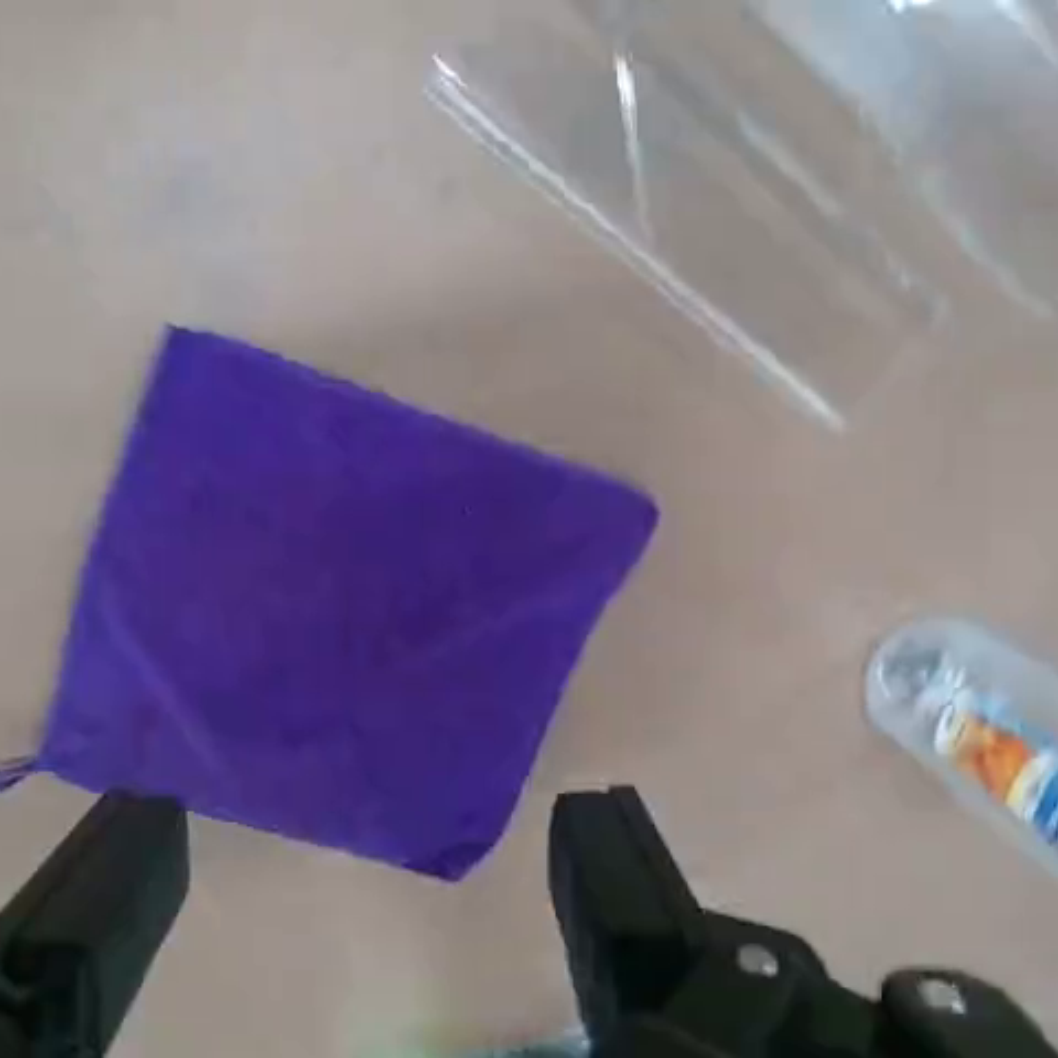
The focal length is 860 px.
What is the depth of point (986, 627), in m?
0.550
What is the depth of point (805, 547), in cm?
51.6
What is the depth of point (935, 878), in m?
0.618
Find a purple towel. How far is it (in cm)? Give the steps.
Location: (347, 589)
Opposite edges: (93, 542), (554, 708)
Apparent size = √((554 − 93)² + (708 − 542)²) = 490 px
Actual size ≈ 28.7 cm
Distance from the camera = focal length × actual size ÷ apparent size = 860 × 28.7 ÷ 490 = 50.4 cm
